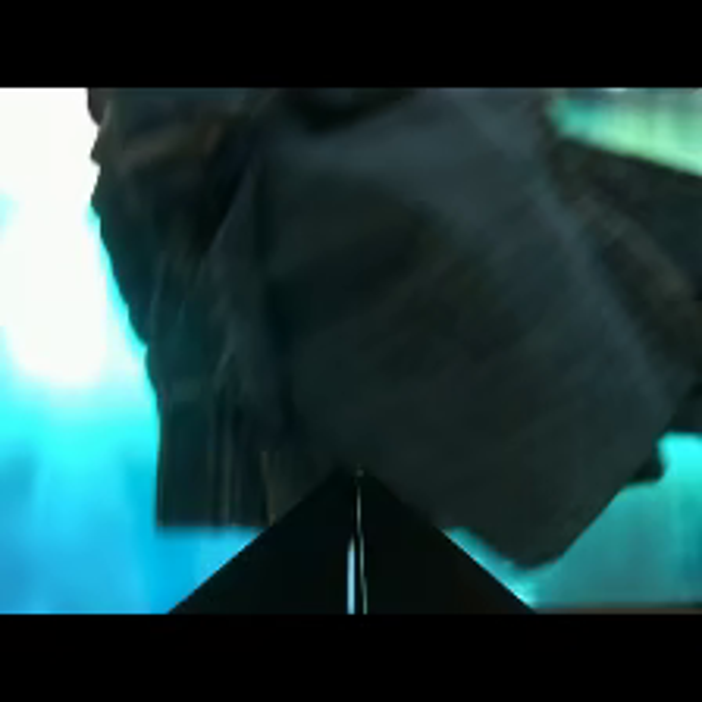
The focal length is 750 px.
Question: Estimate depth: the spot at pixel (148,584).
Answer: In this image, the depth of the spot at pixel (148,584) is roughly 408 mm.

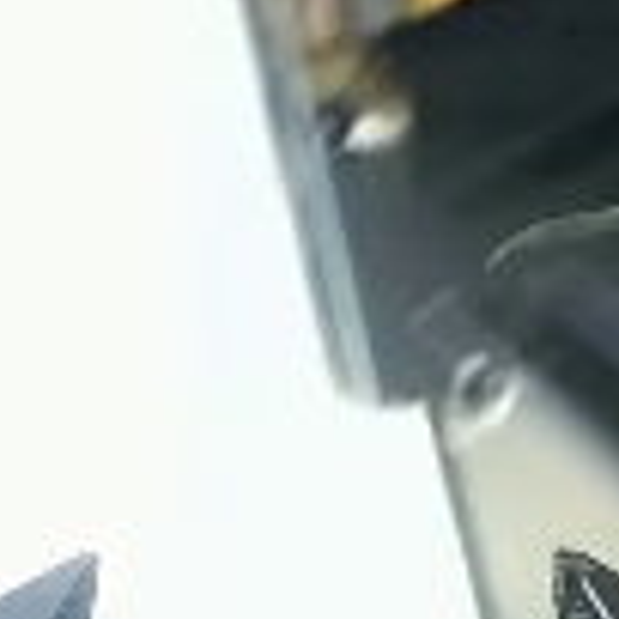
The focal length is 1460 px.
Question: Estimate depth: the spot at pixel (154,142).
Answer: In this image, the depth of the spot at pixel (154,142) is roughly 716 mm.

